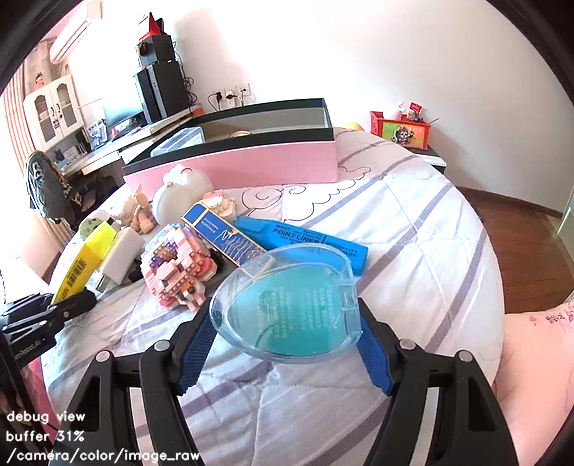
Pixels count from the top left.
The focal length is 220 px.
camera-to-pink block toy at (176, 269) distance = 0.128 meters.
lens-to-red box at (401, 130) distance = 0.958 meters.
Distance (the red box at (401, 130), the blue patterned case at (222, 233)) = 1.228 meters.
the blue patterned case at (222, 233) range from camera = 0.151 meters.
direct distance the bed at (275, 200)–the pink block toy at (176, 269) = 0.116 meters.
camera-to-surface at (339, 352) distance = 0.082 meters.
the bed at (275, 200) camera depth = 0.209 meters.
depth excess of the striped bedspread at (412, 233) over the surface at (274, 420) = 0.071 meters.
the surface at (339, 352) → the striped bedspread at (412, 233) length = 0.118 meters.
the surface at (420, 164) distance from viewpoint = 0.230 meters.
